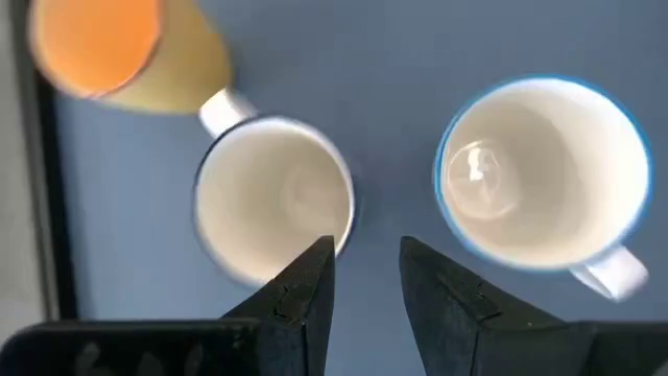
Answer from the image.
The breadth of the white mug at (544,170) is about 8.4 centimetres.
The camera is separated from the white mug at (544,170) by 20.4 centimetres.
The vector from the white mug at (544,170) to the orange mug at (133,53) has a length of 26.9 centimetres.
